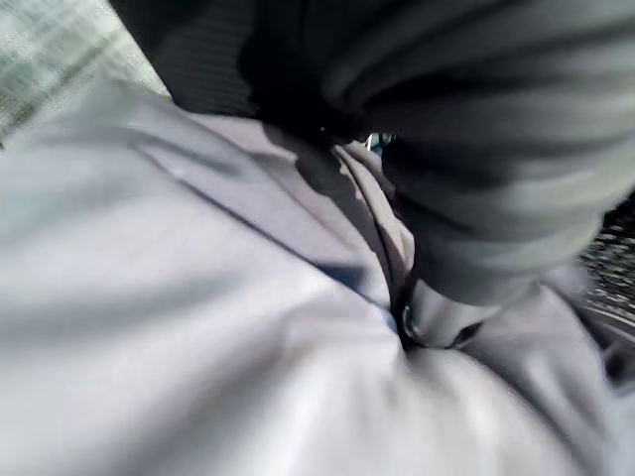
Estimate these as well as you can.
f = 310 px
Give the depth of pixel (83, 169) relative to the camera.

about 8.3 centimetres

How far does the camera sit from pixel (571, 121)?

about 4.8 centimetres

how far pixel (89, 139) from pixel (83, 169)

about 1.2 centimetres

